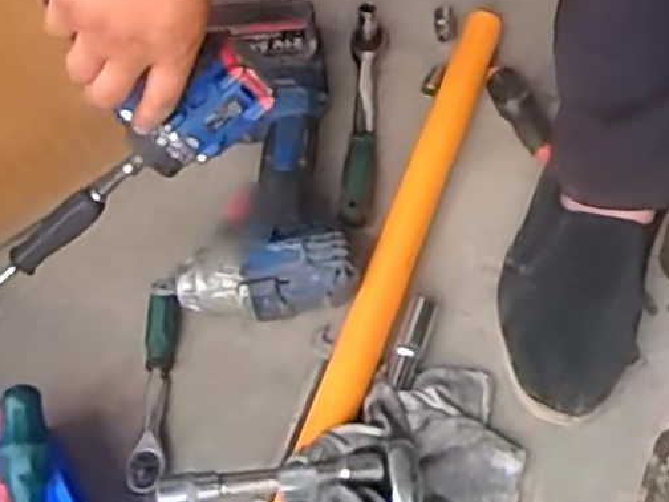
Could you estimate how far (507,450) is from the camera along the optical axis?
62.9cm

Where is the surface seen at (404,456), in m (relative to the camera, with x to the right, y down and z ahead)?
(0.047, 0.138, 0.599)

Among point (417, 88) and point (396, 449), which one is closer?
point (396, 449)

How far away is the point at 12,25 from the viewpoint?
0.653 meters

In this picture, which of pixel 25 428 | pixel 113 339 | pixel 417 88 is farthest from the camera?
pixel 417 88

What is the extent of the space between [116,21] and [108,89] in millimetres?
50

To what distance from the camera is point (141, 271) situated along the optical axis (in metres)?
0.731

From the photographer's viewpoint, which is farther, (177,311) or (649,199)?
(177,311)

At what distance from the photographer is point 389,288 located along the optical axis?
0.676 metres

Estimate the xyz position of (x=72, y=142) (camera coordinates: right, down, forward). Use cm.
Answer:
(-20.5, -8.5, 71.7)

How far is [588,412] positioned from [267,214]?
0.276m

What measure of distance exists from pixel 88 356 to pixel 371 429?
23.6cm

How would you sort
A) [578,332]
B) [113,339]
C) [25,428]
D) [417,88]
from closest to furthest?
1. [25,428]
2. [578,332]
3. [113,339]
4. [417,88]

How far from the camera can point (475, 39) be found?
30.58 inches

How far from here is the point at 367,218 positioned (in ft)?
2.368

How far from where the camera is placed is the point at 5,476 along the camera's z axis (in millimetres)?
588

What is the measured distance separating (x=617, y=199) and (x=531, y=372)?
13.9cm

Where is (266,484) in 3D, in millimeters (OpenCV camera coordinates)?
(-44, 151, 582)

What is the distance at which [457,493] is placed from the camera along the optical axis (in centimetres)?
61.9

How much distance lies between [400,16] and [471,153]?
15.2cm

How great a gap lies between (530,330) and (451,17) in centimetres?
32.1

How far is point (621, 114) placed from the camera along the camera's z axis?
58.7 centimetres

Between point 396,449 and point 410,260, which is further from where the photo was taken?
point 410,260
